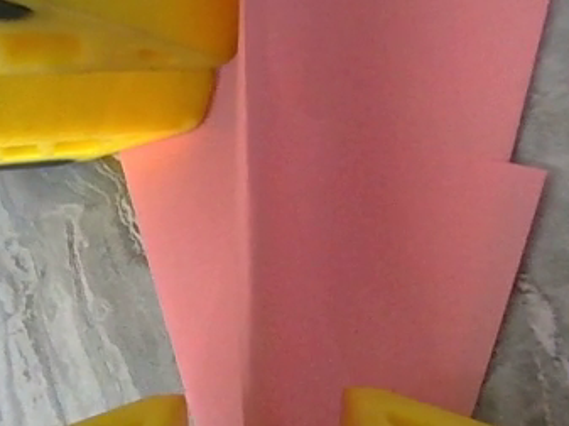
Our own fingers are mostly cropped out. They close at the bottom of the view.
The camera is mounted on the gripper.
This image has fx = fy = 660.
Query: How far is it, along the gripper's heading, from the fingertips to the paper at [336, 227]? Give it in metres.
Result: It's 0.029 metres.
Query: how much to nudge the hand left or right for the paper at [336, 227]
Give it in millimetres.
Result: Should be 12 millimetres to the right.
